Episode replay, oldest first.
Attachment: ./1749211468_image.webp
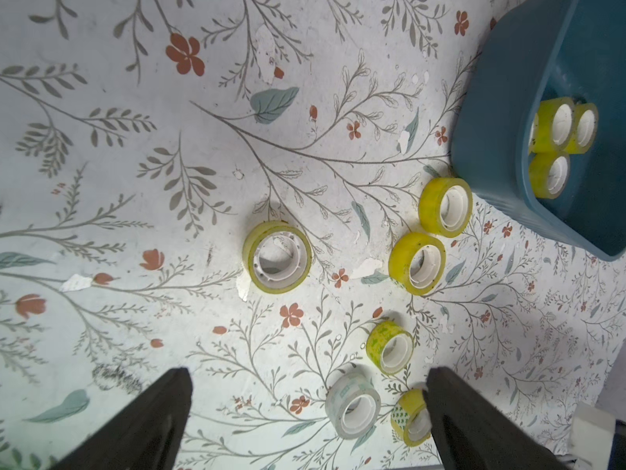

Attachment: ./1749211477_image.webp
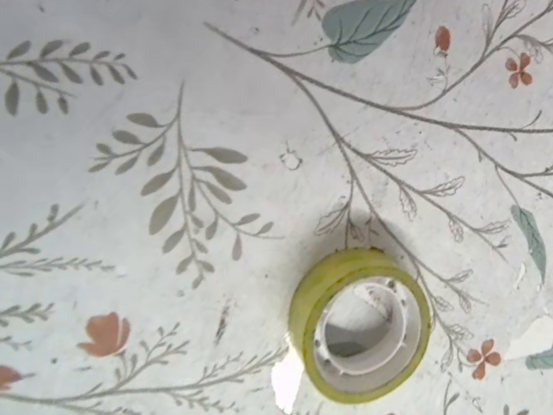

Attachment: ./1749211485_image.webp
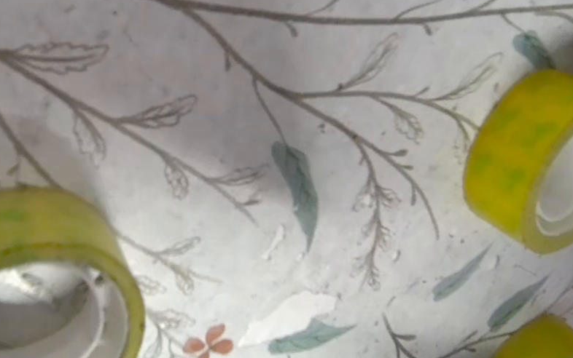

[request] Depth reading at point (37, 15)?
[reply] That's 0.072 m.
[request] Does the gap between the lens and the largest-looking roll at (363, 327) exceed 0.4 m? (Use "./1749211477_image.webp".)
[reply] no
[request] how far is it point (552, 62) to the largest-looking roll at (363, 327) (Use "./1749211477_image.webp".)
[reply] 0.113 m or so.
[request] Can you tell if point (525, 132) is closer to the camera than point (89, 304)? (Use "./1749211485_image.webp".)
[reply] no
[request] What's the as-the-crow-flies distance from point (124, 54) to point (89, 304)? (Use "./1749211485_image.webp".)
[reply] 0.051 m or so.
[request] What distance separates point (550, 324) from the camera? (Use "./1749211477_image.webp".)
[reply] It's 0.222 m away.
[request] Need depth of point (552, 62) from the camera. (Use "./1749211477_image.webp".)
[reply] Approximately 0.193 m.
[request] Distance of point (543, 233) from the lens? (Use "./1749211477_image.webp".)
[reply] Point (543, 233) sits about 0.211 m away.
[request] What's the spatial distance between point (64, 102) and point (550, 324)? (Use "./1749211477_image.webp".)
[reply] Around 0.185 m, point to point.
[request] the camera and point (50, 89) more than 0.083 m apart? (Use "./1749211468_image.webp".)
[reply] yes
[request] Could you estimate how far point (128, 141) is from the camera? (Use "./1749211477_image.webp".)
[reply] Point (128, 141) sits about 0.174 m away.
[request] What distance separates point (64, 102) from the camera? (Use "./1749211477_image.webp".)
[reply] Somewhere near 0.169 m.
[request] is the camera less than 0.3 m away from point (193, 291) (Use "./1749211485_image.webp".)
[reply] yes
